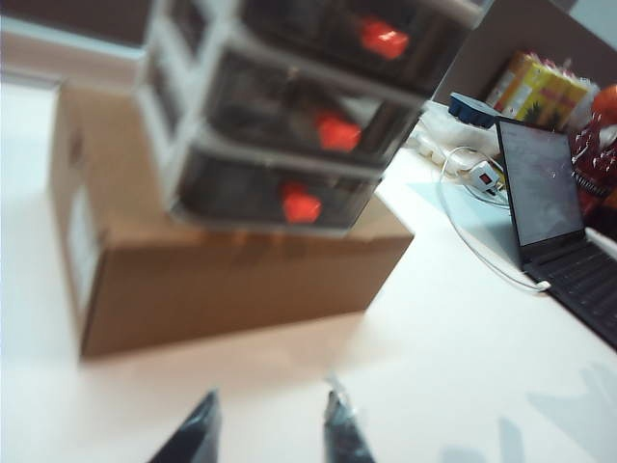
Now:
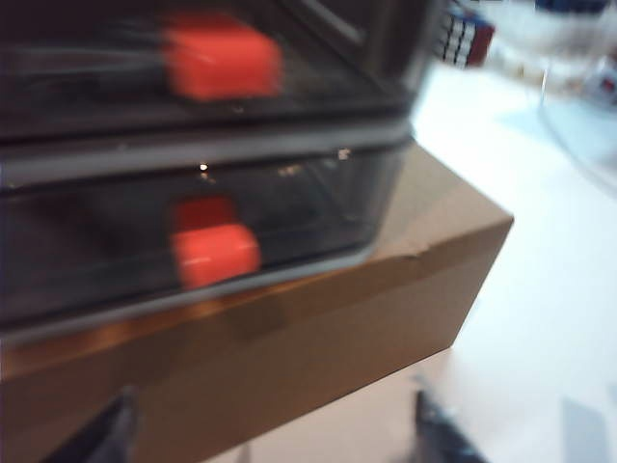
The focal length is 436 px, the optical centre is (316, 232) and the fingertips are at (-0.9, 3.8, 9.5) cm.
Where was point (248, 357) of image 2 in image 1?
[281, 273]
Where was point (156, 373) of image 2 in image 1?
[248, 266]
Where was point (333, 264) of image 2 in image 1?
[332, 234]
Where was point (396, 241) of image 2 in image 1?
[359, 232]
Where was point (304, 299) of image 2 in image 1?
[315, 248]
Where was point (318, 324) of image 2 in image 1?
[315, 265]
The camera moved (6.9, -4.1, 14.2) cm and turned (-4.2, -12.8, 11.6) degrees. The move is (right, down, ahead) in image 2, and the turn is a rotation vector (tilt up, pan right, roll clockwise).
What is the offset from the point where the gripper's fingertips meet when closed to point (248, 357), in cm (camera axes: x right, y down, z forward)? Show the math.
In image 1: (281, 273)
Lens distortion: small
Without the rotation = (281, 273) rotated by (4.2, 12.8, -11.6) degrees = (384, 238)
Parallax in x = 384 - 248 = 136 px
Pixels from centre = 384 - 316 = 68 px
Depth = (focal length * move right - pixels from centre * move ahead) / parallax = (436 * 6.9 - 68 * 14.2) / 136 = (3008.4 - 965.6) / 136 = 2042.8 / 136 = 15.0 cm
Right of the camera = (x - centre x) * depth / focal length = (248 - 316) * 15.0 / 436 = -2.3 cm
Down from the camera = (y - centre y) * depth / focal length = (357 - 232) * 15.0 / 436 = 4.3 cm
From the fingertips = (right, down, depth) - fingertips = (-2.3, 4.3, 15.0) - (-0.9, 3.8, 9.5) = (-1.4, 0.5, 5.5) cm
Between the fingers? no
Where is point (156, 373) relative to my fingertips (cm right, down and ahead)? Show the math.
In image 1: (248, 266)
Lens distortion: small
Without the rotation = (248, 266) rotated by (4.2, 12.8, -11.6) degrees = (350, 237)
Parallax in x = 350 - 156 = 194 px
Pixels from centre = 350 - 316 = 34 px
Depth = (focal length * move right - pixels from centre * move ahead) / parallax = (436 * 6.9 - 34 * 14.2) / 194 = (3008.4 - 482.8) / 194 = 2525.6 / 194 = 13.0 cm
Right of the camera = (x - centre x) * depth / focal length = (156 - 316) * 13.0 / 436 = -4.8 cm
Down from the camera = (y - centre y) * depth / focal length = (373 - 232) * 13.0 / 436 = 4.2 cm
From the fingertips = (right, down, depth) - fingertips = (-4.8, 4.2, 13.0) - (-0.9, 3.8, 9.5) = (-3.9, 0.4, 3.5) cm
Between the fingers? no
